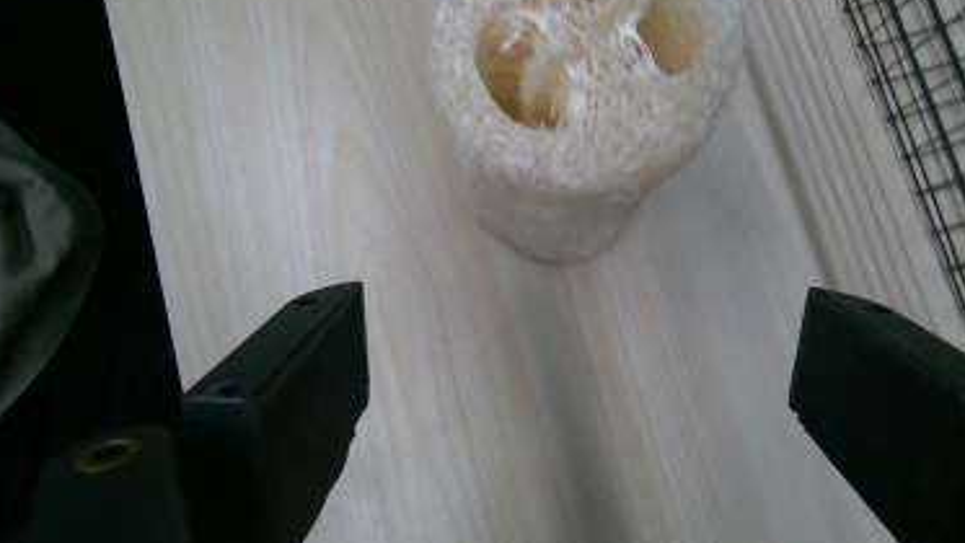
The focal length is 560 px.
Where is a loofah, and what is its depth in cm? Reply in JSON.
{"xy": [588, 47], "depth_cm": 10.7}
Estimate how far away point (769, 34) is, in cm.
19.1
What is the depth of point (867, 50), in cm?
18.9
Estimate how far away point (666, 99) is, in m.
0.107
